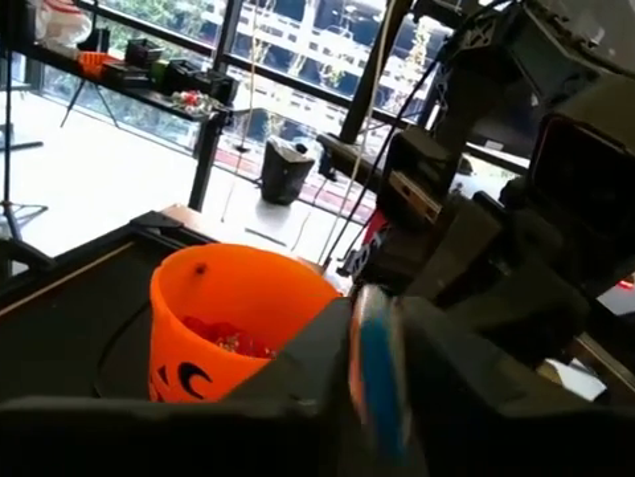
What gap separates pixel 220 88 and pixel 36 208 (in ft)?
3.691

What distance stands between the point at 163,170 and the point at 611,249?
10.805 ft

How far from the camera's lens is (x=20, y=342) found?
1.364 feet

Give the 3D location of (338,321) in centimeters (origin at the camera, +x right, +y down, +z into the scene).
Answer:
(0.4, 1.7, 8.8)

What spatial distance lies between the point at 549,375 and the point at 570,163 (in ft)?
2.054

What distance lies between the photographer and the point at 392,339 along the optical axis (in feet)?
0.319

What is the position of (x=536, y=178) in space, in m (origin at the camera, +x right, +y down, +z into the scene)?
(0.097, -0.027, 0.188)

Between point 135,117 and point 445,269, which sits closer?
point 445,269

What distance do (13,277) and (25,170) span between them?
8.108 ft

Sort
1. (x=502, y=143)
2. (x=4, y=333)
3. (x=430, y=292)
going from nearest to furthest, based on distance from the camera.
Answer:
1. (x=430, y=292)
2. (x=4, y=333)
3. (x=502, y=143)

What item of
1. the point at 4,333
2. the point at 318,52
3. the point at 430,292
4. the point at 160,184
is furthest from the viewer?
the point at 318,52

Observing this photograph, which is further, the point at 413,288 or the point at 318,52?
the point at 318,52

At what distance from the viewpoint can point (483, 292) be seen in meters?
0.169

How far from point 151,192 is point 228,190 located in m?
0.614

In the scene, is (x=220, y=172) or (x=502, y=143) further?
(x=220, y=172)

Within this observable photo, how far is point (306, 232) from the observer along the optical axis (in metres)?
3.010

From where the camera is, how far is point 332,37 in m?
3.269

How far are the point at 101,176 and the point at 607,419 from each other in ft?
10.109

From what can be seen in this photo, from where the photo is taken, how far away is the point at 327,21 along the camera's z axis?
3.240m

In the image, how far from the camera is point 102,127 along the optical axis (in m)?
3.524

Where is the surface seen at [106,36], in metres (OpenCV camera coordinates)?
(-1.027, -0.983, 2.092)

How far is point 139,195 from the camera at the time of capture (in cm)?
268.2

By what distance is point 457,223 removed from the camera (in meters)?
0.189
